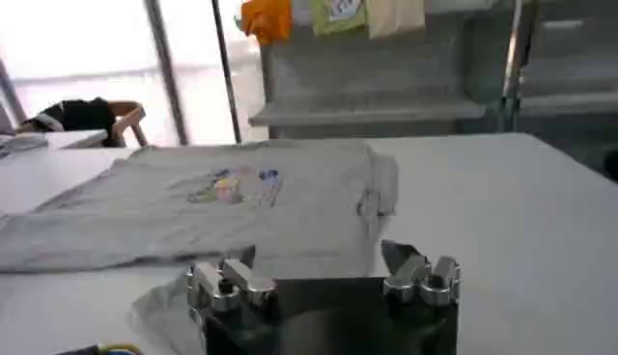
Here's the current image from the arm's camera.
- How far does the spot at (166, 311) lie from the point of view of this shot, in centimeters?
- Depth: 29.2 centimeters.
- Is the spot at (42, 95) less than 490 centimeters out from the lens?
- Yes.
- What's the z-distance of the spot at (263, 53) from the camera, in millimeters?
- Close to 1548 millimeters.
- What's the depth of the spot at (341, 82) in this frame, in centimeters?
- It's about 155.3 centimeters away.
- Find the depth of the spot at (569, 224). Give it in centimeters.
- Somewhere near 36.7 centimeters.
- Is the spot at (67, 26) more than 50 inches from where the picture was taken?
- Yes.
